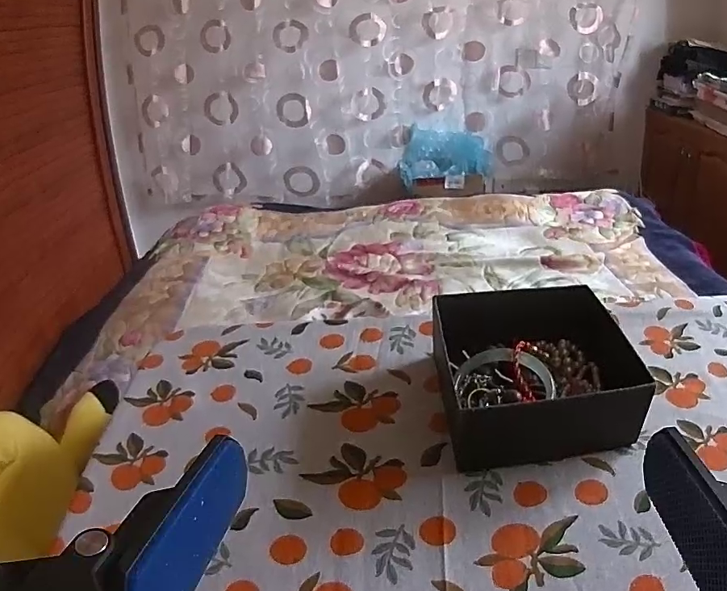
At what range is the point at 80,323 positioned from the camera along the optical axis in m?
0.949

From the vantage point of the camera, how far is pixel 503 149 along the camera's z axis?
6.819ft

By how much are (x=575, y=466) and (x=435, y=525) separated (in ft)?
0.331

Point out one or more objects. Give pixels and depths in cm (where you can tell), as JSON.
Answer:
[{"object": "floral quilt", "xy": [398, 248], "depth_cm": 128.6}, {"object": "orange-print cloth", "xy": [449, 555], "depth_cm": 24.7}, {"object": "red cord bracelet", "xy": [523, 353]}, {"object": "black open box", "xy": [551, 417], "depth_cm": 27.1}]

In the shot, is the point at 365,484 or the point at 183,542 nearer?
the point at 183,542

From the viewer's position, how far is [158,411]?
372 millimetres

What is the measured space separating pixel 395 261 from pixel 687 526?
1.143m

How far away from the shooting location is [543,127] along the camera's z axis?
2002 mm

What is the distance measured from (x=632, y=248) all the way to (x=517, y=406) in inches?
44.17

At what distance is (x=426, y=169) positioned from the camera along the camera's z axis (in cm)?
203.6

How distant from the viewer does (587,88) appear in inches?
74.49

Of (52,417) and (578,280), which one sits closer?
(52,417)

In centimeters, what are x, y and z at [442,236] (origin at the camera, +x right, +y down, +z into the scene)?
(21.2, -15.8, 132.2)

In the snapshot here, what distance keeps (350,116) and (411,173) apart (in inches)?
14.32

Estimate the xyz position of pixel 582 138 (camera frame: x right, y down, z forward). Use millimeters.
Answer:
(965, -717, 2001)

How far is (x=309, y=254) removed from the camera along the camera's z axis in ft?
4.263

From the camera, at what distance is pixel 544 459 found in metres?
0.293

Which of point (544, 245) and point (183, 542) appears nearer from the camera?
point (183, 542)
